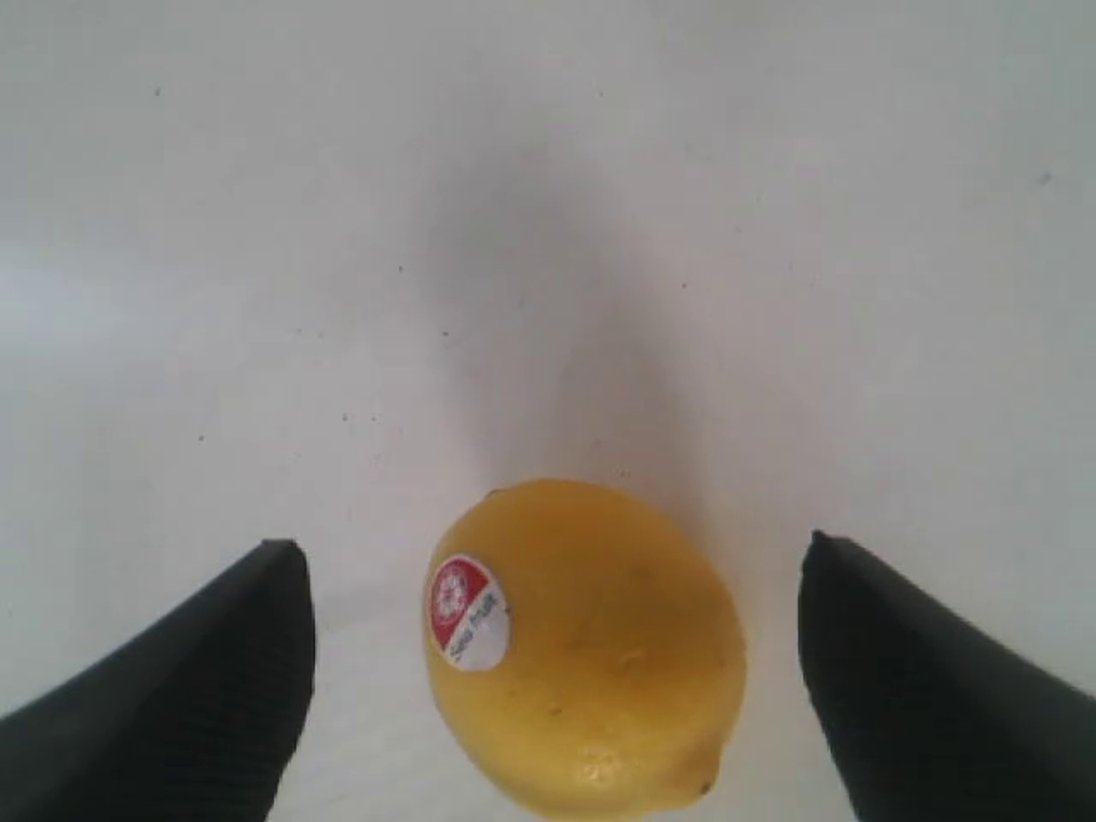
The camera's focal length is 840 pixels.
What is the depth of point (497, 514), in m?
0.152
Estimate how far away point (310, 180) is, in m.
0.243
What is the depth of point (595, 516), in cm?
14.7
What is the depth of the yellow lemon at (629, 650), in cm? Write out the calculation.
True size ≈ 5.5 cm
Edge pixels: (427, 650), (745, 650)
Size in the image = 745 - 427 = 318 px
Depth = focal length * true size / size in the image = 840 * 5.5 / 318 = 14.5 cm
